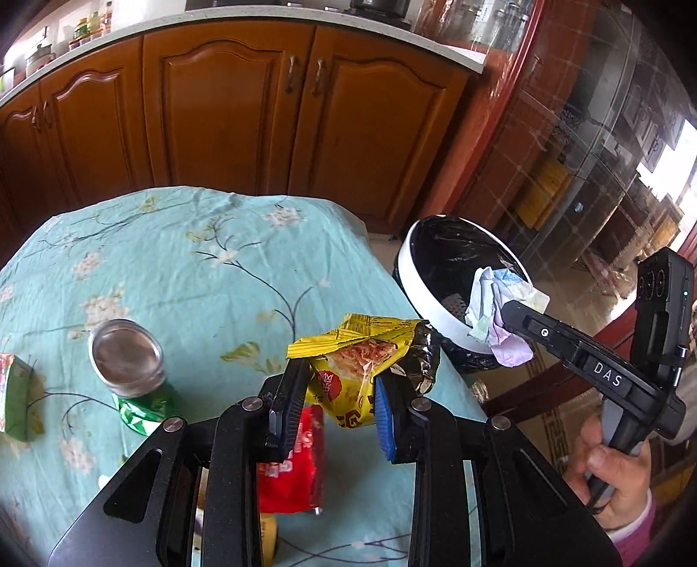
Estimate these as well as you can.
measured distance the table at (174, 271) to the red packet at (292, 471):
22 cm
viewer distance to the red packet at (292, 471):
13 cm
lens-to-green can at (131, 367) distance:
11 cm
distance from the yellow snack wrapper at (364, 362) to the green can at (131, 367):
13 cm
